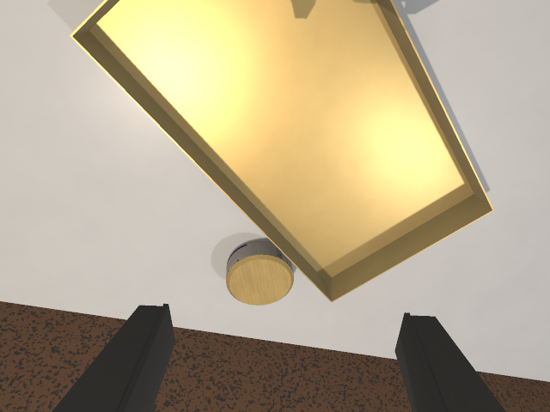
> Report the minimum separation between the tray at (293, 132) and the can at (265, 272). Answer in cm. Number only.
0.9
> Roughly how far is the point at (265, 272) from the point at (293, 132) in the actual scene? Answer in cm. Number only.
17.1
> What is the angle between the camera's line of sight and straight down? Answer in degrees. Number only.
32
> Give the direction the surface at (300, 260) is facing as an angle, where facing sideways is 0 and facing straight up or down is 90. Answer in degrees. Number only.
2
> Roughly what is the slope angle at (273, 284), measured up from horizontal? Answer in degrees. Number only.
0
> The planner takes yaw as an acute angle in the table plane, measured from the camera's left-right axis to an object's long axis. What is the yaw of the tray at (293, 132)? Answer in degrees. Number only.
53
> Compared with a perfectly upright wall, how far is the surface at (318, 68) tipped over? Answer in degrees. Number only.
90
